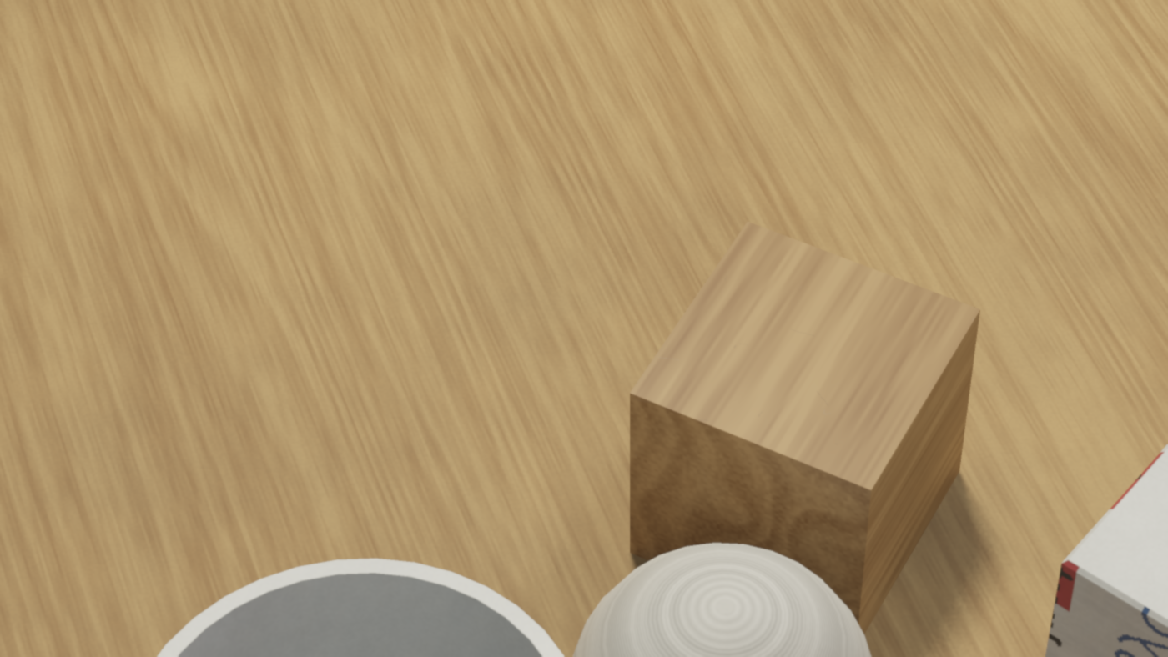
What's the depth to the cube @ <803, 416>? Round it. About 58 centimetres from the camera.
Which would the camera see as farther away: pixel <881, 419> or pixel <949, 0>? Pixel <949, 0> is further away.
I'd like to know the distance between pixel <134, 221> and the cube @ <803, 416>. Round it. Straight line: 18 centimetres.
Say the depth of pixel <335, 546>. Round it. 63 centimetres.
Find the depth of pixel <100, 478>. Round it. Around 64 centimetres.
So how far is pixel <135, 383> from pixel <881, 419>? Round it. 17 centimetres
